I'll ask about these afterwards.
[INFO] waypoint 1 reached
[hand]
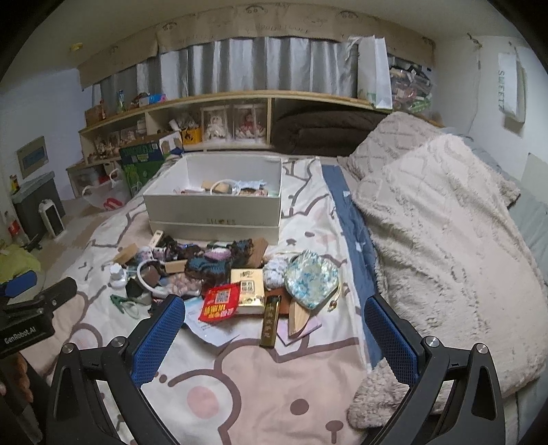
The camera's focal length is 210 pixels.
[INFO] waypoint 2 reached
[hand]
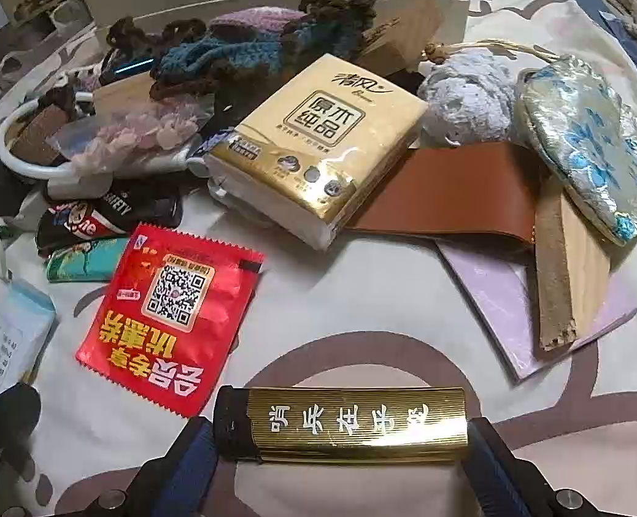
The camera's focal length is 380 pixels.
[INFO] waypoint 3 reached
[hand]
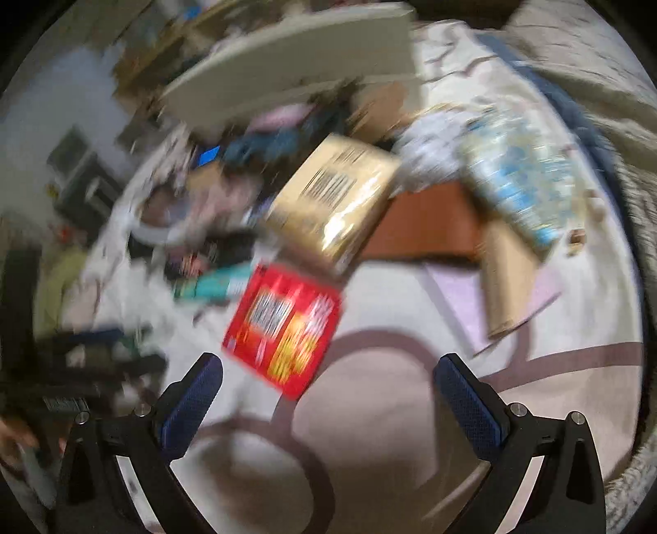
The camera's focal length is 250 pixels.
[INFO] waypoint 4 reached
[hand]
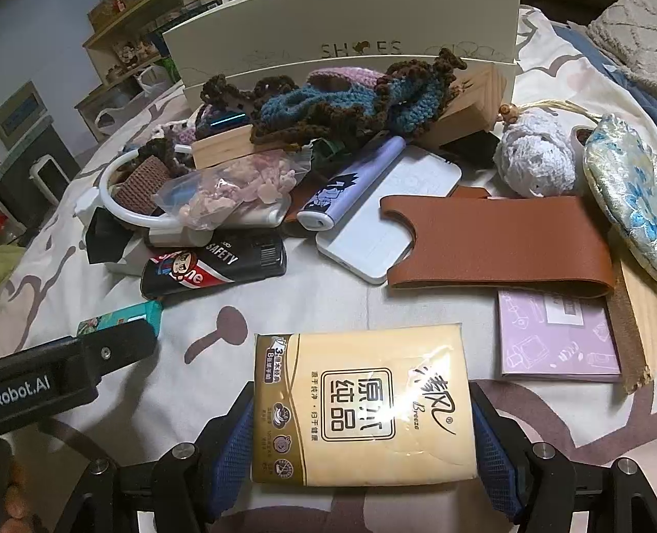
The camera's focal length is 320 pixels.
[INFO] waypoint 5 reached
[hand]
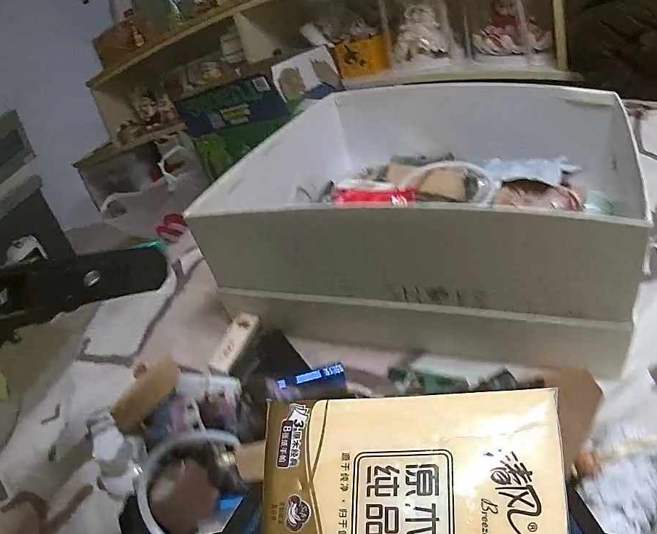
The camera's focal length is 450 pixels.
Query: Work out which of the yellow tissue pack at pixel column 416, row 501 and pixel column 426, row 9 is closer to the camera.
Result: the yellow tissue pack at pixel column 416, row 501
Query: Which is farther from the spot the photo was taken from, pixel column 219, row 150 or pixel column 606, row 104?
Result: pixel column 219, row 150
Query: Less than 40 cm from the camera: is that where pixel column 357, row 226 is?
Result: yep
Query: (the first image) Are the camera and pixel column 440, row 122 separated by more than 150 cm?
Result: nope
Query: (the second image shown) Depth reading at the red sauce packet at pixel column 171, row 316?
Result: 13.2 cm
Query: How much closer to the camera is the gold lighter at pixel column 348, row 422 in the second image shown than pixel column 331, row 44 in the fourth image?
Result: 10.7 cm
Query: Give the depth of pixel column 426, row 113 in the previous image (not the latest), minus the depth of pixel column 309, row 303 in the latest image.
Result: -17.3 cm
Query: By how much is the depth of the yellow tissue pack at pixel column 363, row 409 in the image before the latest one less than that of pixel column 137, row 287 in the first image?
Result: 20.9 cm
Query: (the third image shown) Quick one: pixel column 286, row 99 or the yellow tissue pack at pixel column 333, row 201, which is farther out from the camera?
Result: pixel column 286, row 99
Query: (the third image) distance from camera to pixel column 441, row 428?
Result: 10.1 cm
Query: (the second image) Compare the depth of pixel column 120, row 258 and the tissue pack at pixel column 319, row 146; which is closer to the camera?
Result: the tissue pack at pixel column 319, row 146
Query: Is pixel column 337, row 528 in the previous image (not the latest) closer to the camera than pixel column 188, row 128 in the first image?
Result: yep
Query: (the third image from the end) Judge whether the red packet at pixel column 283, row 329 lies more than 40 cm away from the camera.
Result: nope
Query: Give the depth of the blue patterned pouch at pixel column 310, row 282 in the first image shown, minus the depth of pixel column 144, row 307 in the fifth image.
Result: -12.1 cm
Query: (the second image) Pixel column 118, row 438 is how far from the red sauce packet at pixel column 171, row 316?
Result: 5.0 cm
